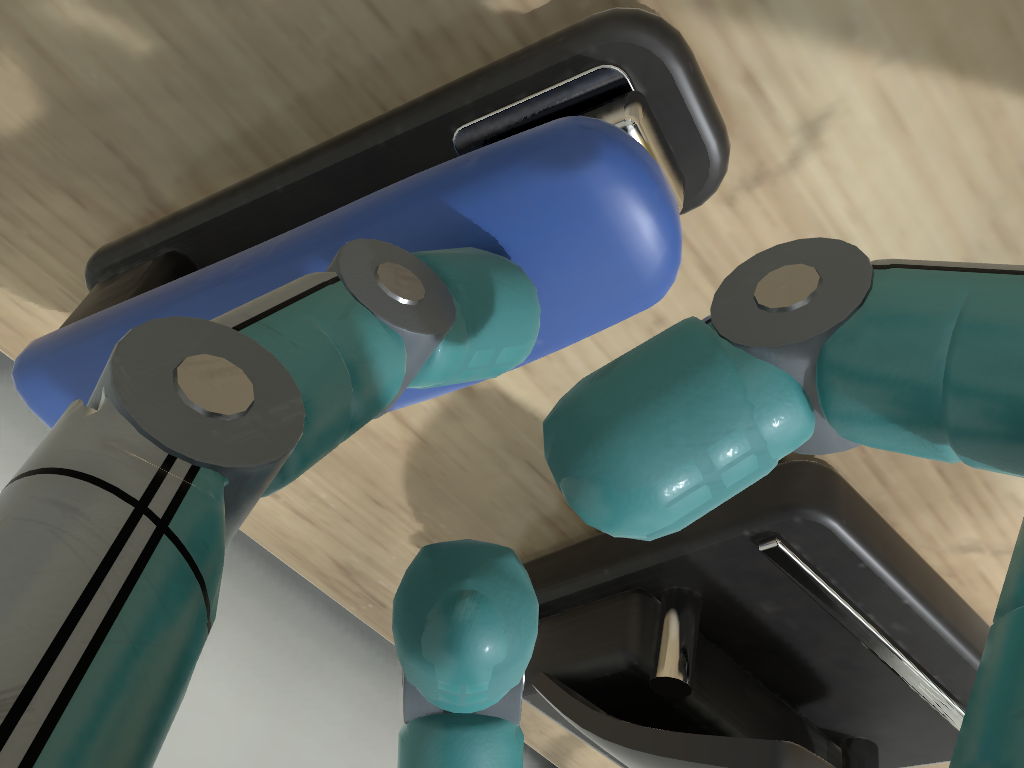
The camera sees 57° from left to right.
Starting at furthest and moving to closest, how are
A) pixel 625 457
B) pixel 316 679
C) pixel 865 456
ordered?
pixel 316 679
pixel 865 456
pixel 625 457

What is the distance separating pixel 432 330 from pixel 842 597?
0.480 ft

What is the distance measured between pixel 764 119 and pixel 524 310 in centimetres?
6.2

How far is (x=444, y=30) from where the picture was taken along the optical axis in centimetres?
15.9

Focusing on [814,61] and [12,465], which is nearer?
[814,61]

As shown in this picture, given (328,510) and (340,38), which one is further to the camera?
(328,510)

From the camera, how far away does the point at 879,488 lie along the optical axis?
21.3cm

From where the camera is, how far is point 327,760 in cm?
30.5

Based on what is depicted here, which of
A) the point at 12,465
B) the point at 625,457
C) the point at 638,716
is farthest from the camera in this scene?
the point at 12,465

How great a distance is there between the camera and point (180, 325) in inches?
3.36

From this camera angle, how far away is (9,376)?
269 millimetres

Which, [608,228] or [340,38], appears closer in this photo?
[608,228]

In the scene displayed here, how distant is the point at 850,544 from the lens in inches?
8.04

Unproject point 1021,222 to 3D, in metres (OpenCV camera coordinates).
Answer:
(0.087, -0.027, 0.159)

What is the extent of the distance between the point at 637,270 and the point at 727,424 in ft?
0.17

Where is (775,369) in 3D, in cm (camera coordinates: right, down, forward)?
(2.5, -0.1, 9.0)

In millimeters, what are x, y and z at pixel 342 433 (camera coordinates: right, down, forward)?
(-18, 5, 98)

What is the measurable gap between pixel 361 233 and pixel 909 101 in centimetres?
8.9

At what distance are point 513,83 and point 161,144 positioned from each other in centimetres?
8.1

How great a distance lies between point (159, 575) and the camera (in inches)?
2.64

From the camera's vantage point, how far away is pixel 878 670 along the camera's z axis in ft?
0.77

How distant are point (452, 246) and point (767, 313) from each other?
5.8 cm

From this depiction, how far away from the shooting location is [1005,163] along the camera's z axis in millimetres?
153
